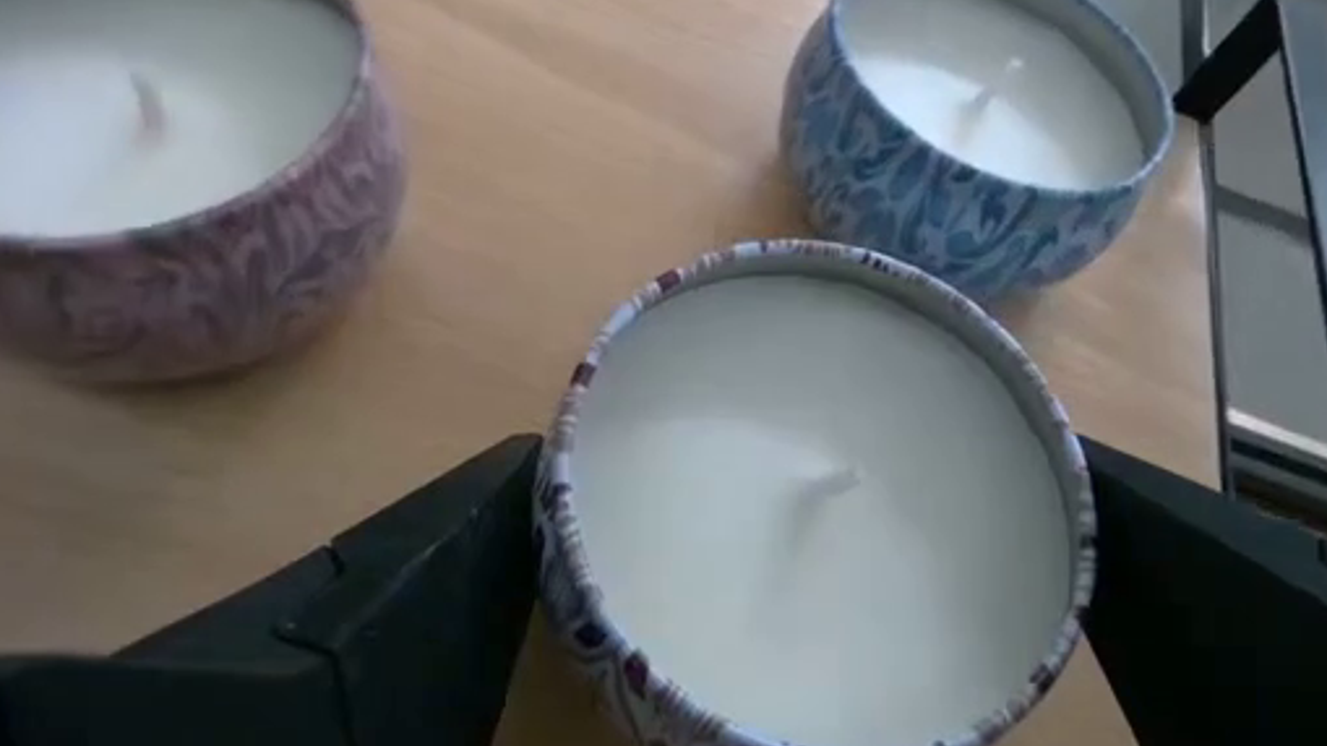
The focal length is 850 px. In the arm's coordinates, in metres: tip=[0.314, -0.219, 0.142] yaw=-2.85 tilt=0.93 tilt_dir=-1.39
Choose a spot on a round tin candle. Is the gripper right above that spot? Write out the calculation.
Round tin candle: pixel (812, 502)
Going straight down, the gripper lands at: (813, 467)
Error right in the image ≈ -0.003 m
Error up in the image ≈ -0.010 m
Image right, in the arm's axes = (cos(yaw), sin(yaw)) = (cos(-2.85), sin(-2.85)) = (-0.958, -0.287)
Image up, in the arm's axes = (-sin(yaw), cos(yaw)) = (0.287, -0.958)
Move = error right × image right + error up × image up = -0.003 × (-0.958, -0.287) + (-0.010) × (0.287, -0.958) = (0.000, 0.010) m
Target = tip + move = (0.314, -0.219) + (0.000, 0.010) = (0.314, -0.209) m
Distance to move = √(0.000² + 0.010²) = 0.010 m
Lined up (within 0.02 m)? 0.010 < 0.02, so yes
